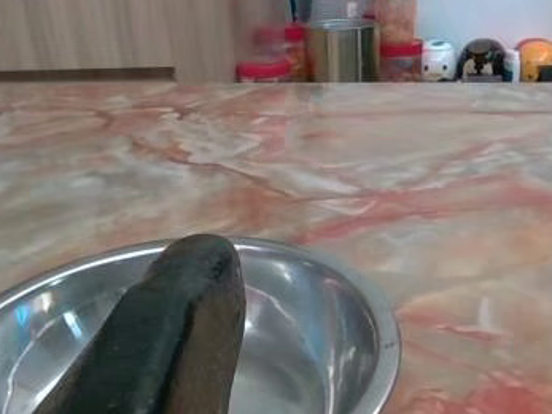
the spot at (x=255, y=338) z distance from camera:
31 cm.
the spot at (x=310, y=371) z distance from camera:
28 cm.
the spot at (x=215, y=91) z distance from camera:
86 cm.
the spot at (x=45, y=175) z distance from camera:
60 cm.
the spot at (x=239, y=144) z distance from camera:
63 cm.
